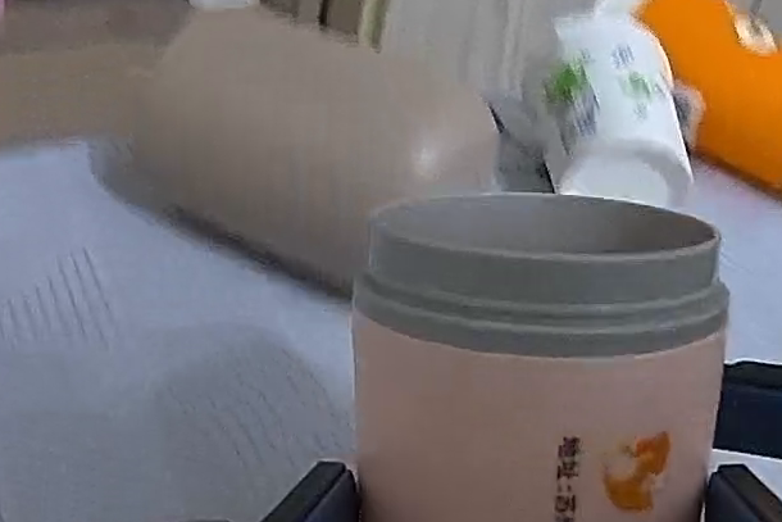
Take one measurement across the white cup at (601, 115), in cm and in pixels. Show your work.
Real size ~ 5.5 cm
Edges: (538, 128), (673, 101)
Size in the image = sqrt((673 - 538)**2 + (128 - 101)**2) = 138 px
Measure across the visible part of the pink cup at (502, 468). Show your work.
Real size ~ 5.1 cm
Edges: (358, 468), (708, 468)
Size in the image = 708 - 358 = 350 px
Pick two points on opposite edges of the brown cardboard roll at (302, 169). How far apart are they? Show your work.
Real size ~ 7.4 cm
Edges: (263, 252), (362, 46)
Size in the image = sqrt((362 - 263)**2 + (252 - 46)**2) = 229 px
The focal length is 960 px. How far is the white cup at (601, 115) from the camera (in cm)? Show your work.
Depth = focal length * real size / size in the image = 960 * 5.5 / 138 = 38.3 cm
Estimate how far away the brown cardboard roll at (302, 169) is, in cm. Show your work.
Depth = focal length * real size / size in the image = 960 * 7.4 / 229 = 31.0 cm
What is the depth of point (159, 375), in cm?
26.7
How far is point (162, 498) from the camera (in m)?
0.231
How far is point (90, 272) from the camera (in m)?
0.294
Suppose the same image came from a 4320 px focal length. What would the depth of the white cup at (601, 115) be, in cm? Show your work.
Depth = focal length * real size / size in the image = 4320 * 5.5 / 138 = 172.2 cm
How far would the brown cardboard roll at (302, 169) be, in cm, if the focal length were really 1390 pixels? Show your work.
Depth = focal length * real size / size in the image = 1390 * 7.4 / 229 = 44.9 cm
